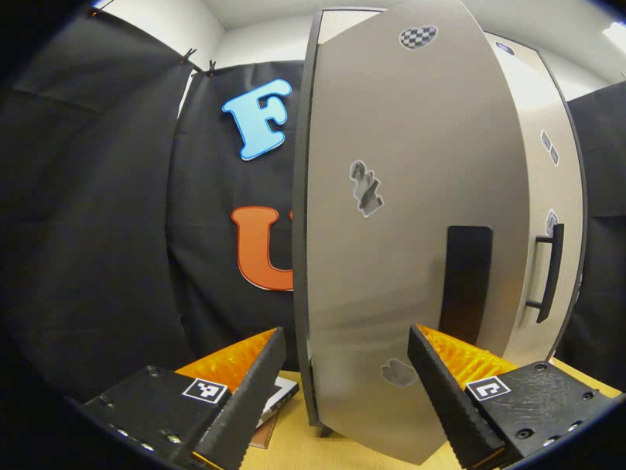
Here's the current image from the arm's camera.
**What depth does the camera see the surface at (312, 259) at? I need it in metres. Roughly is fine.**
0.32

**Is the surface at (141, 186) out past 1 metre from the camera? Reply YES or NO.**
NO

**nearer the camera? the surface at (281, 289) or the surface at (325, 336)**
surface at (325, 336)

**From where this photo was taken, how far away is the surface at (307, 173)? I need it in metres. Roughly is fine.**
0.32

